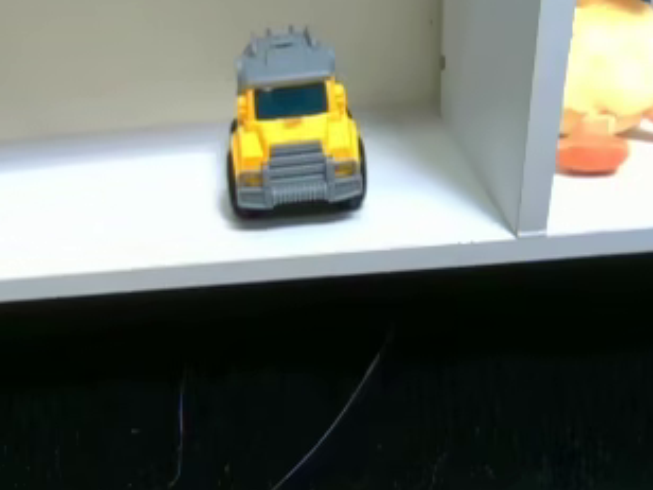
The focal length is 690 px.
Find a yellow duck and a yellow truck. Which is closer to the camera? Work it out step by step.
Yellow duck: at (618, 49), depth ≈ 33.4 cm
Yellow truck: at (297, 151), depth ≈ 29.7 cm
Compare the depths: 29.7 < 33.4
Closer: yellow truck
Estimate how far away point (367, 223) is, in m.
0.316
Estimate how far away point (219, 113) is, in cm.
46.4
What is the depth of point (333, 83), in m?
0.305
